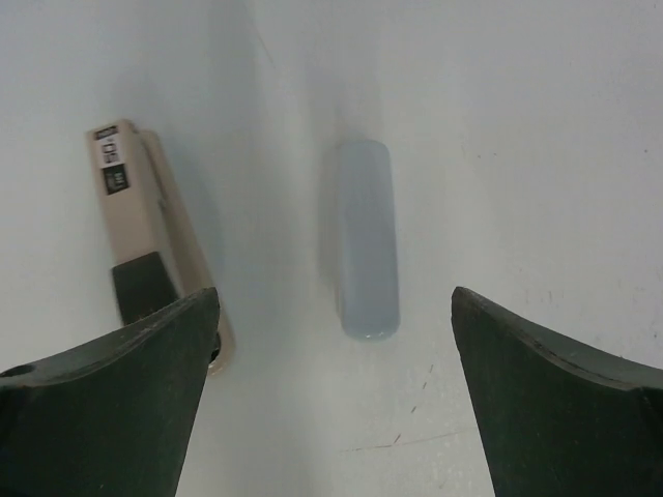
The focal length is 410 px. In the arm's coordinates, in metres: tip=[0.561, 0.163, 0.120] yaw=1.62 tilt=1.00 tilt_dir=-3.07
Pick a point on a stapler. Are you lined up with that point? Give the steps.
Stapler: at (160, 268)
Spot straight below the gripper: (340, 296)
Offset right in the image ≈ -0.085 m
Offset up in the image ≈ 0.014 m
Image right, in the arm's axes = (cos(yaw), sin(yaw)) = (cos(1.62), sin(1.62)) = (-0.049, 0.999)
Image up, in the arm's axes = (-sin(yaw), cos(yaw)) = (-0.999, -0.049)
Move = offset right * image right + offset up * image up = -0.085 * (-0.049, 0.999) + 0.014 * (-0.999, -0.049) = (-0.010, -0.086) m
New position = tip + move = (0.561, 0.163) + (-0.010, -0.086) = (0.551, 0.077) m
Length of the move = sqrt((-0.010)^2 + (-0.086)^2) = 0.087 m
Lined up (within 0.02 m)? 0.087 >= 0.02, so no
